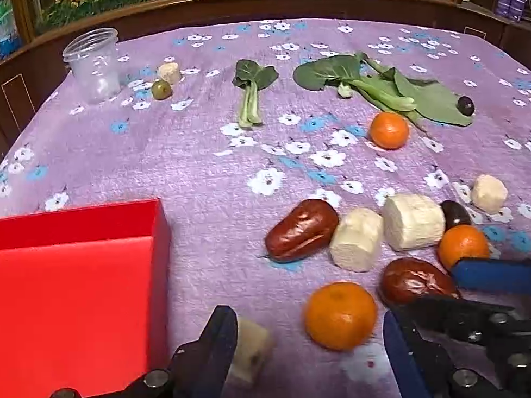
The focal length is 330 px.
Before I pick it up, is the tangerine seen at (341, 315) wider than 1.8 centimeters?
yep
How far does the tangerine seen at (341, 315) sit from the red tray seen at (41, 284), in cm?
~19.8 centimeters
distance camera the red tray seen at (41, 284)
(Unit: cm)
~17.0 centimeters
